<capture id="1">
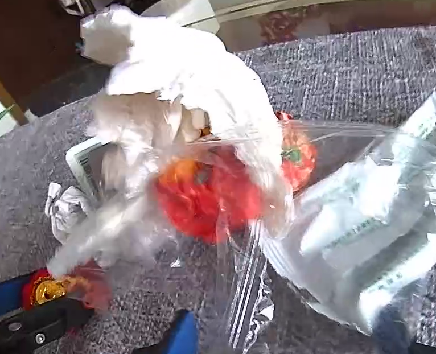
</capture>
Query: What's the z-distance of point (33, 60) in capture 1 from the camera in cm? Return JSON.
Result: {"result_cm": 193.0}
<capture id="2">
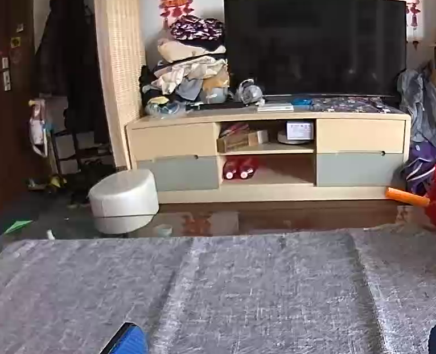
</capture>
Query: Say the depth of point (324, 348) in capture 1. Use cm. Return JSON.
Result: {"result_cm": 11.2}
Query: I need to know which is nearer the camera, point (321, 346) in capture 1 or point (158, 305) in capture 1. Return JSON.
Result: {"result": "point (321, 346) in capture 1"}
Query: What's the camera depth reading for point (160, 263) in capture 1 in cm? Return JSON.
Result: {"result_cm": 17.2}
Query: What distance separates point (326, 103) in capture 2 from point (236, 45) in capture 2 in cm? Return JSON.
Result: {"result_cm": 62.9}
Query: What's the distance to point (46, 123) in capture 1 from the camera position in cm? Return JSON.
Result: {"result_cm": 41.0}
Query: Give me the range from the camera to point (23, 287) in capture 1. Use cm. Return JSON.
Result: {"result_cm": 16.8}
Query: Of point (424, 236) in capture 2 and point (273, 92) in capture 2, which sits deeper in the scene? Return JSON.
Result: {"result": "point (273, 92) in capture 2"}
